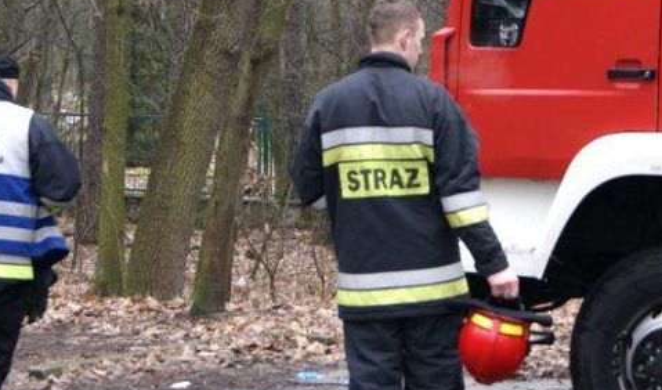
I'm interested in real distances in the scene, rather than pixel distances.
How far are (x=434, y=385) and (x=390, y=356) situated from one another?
0.19 meters

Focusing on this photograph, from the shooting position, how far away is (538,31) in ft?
23.5

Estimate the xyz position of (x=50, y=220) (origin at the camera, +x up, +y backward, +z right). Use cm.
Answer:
(-11, -736, -121)

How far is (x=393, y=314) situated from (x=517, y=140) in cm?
160

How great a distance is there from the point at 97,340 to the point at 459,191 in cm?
667

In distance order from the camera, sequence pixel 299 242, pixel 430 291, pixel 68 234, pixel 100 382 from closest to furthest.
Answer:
pixel 430 291 < pixel 100 382 < pixel 299 242 < pixel 68 234

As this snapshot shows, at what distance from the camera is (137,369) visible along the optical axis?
10.4 meters

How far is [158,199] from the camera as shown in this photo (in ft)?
48.1

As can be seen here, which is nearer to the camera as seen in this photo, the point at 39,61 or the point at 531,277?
the point at 531,277

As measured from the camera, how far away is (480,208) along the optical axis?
587cm

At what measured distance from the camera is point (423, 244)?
5929 millimetres

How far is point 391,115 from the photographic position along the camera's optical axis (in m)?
5.91

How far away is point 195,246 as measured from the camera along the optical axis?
2364 centimetres

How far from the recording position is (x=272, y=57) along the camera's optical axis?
14351 mm

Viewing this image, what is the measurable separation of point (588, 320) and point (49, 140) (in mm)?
2425

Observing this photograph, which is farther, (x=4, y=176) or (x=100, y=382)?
(x=100, y=382)

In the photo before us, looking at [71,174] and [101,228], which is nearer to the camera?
[71,174]

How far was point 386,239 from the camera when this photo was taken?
5.92m

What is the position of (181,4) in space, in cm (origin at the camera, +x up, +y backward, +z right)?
(203, -1797, -158)

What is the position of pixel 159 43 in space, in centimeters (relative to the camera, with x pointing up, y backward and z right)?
(227, -2530, -255)

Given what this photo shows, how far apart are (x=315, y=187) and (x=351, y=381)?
27.9 inches

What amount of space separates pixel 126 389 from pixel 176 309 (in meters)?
4.80

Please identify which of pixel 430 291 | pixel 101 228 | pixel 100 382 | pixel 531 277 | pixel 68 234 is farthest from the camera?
pixel 68 234
